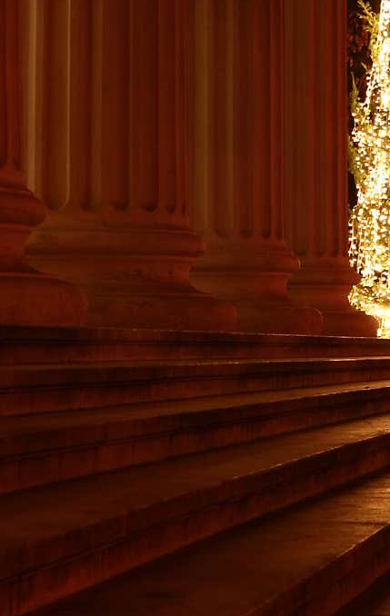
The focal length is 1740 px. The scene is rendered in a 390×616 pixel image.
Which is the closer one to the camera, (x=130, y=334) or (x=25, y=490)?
(x=25, y=490)

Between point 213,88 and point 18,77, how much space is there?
21.6 ft

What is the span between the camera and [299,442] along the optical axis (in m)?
9.98

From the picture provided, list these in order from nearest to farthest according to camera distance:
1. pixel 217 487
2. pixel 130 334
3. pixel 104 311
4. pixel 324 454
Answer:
pixel 217 487 < pixel 324 454 < pixel 130 334 < pixel 104 311

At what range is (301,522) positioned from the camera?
7.76 metres

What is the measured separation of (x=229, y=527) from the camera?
7.43m

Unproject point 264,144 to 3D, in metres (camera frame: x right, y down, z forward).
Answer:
(0.68, -1.61, 17.11)

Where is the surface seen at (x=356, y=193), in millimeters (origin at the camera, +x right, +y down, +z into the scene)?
(3043, -2145, 32724)

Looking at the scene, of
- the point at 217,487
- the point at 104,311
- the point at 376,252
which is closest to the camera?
the point at 217,487

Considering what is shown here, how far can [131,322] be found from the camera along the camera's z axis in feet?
42.1

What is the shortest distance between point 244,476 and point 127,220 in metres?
5.66

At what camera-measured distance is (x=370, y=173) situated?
29022 millimetres

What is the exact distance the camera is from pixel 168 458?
8.37 metres

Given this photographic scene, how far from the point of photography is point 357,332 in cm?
2066

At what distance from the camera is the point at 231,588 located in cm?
581

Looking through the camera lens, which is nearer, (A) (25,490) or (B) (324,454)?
(A) (25,490)

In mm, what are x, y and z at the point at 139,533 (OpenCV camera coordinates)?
(-196, 800, 6180)

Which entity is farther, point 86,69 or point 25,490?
point 86,69

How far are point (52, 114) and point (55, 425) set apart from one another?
580 centimetres

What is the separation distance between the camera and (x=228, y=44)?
1656 centimetres

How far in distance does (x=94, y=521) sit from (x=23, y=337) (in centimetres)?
318

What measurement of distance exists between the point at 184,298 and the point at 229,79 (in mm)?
3985

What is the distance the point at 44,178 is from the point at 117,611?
7.65 meters
